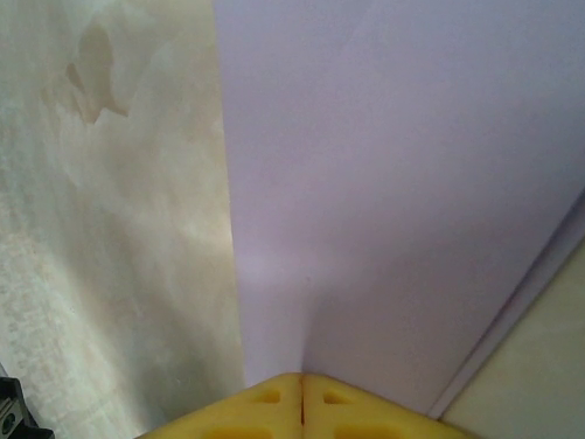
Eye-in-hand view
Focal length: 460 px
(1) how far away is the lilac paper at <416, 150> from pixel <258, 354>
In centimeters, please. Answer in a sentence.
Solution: The distance from pixel <258, 354> to the lilac paper at <416, 150> is 6.3 centimeters.
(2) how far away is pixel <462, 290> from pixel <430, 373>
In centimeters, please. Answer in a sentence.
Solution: The distance from pixel <430, 373> to pixel <462, 290> is 1.6 centimeters.
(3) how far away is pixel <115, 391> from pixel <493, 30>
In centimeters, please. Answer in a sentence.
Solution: The distance from pixel <493, 30> to pixel <115, 391> is 20.5 centimeters.
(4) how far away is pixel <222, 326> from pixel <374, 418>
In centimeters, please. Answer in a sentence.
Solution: The distance from pixel <374, 418> to pixel <222, 326> is 5.2 centimeters.
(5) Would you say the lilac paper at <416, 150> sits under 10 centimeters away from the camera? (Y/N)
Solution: Y
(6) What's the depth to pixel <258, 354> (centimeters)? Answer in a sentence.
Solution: The distance between the lens and pixel <258, 354> is 10.5 centimeters.
